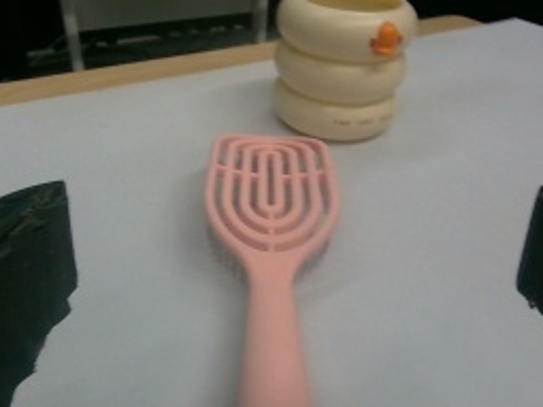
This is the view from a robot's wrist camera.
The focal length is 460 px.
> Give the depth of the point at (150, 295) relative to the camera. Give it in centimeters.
23.4 centimetres
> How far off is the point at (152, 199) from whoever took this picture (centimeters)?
29.3 centimetres
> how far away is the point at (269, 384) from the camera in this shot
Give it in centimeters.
17.0 centimetres
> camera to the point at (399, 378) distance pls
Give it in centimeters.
20.8 centimetres
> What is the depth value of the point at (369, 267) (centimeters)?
26.0 centimetres
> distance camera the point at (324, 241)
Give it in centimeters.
23.4 centimetres
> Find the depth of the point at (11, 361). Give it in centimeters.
6.9 centimetres
